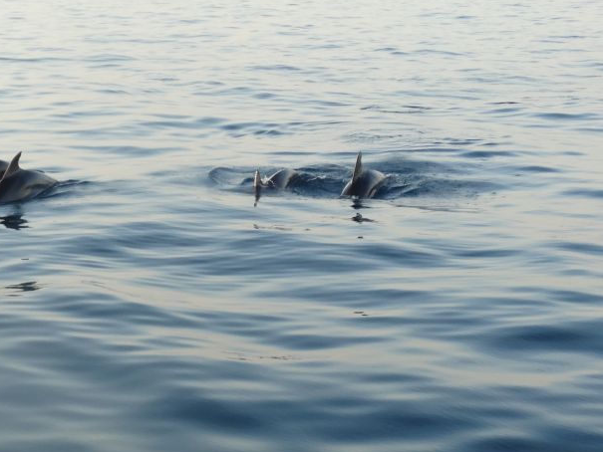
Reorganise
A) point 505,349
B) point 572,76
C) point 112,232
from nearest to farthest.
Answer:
1. point 505,349
2. point 112,232
3. point 572,76

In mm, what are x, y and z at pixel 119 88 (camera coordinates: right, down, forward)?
(-5536, -4193, 32296)

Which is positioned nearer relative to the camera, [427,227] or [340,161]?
[427,227]

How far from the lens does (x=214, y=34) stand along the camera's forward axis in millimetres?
54521

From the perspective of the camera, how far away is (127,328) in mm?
9761

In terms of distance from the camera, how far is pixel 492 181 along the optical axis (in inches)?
727

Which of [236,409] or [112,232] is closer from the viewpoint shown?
[236,409]

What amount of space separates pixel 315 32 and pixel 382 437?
50482mm

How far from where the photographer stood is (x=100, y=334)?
955 cm

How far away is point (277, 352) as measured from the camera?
916 cm

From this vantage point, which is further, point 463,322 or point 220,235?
point 220,235

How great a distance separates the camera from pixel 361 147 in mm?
22339

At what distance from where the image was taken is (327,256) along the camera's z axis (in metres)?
13.0

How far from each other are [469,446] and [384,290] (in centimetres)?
436

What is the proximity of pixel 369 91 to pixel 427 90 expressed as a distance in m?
1.79

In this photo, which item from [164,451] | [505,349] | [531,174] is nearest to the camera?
[164,451]

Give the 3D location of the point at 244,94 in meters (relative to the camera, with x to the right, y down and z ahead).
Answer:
(-1.66, -3.86, 31.27)

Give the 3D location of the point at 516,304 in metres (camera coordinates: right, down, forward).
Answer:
(2.19, 0.80, 10.96)

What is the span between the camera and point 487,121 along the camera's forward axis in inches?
1019

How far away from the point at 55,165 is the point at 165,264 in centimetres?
755

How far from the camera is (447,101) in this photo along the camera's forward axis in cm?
3041

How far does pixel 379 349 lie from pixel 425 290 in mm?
2283

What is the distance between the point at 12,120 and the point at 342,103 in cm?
943
